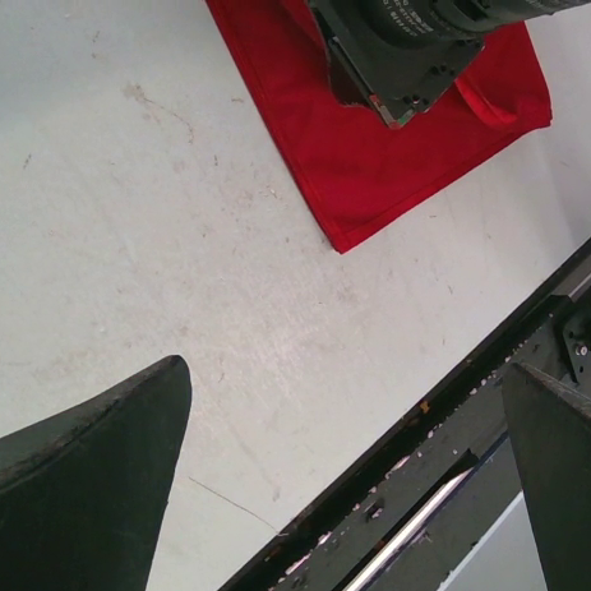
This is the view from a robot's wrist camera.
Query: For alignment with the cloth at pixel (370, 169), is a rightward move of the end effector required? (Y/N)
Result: Y.
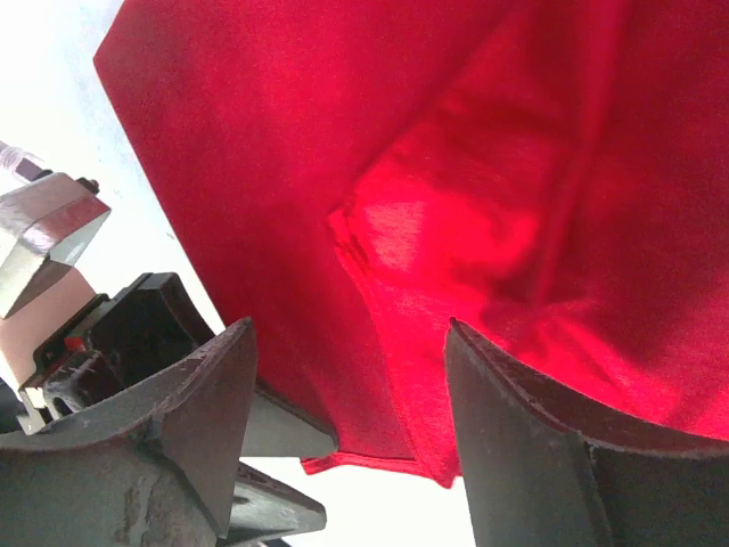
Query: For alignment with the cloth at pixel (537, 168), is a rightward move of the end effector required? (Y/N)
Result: Y.
